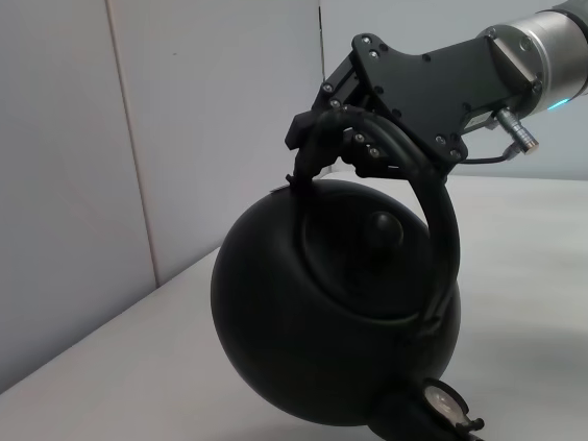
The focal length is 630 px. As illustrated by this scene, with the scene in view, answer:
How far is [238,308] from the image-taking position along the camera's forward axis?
0.274 m

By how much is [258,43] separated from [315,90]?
0.515 ft

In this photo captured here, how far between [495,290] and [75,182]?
14.11 inches

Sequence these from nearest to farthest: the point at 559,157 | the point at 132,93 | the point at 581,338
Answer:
the point at 581,338
the point at 132,93
the point at 559,157

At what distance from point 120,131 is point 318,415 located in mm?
361

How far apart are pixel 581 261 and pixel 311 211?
39.1cm

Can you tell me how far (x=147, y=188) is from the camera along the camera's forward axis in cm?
58.7

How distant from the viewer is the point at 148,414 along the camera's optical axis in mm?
422

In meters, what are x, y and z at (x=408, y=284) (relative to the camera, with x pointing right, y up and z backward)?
(0.048, -0.027, -0.268)

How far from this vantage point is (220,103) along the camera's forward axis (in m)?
0.676

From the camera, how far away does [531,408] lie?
15.37 inches

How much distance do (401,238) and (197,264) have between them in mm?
410

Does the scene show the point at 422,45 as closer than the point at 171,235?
No

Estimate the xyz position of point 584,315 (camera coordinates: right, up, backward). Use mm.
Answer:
(223, -73, -489)

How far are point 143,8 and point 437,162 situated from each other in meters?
0.387

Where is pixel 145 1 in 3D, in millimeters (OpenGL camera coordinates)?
(-129, 191, -564)

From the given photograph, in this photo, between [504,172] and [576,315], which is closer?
[576,315]

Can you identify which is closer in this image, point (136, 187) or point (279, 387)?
point (279, 387)

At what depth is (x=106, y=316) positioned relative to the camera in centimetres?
55.9

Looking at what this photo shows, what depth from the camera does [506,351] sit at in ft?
1.479

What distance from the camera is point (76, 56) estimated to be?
50.3cm

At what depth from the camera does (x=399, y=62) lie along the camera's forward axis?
0.290 meters

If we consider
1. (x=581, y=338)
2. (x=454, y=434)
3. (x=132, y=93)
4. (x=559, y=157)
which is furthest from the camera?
(x=559, y=157)
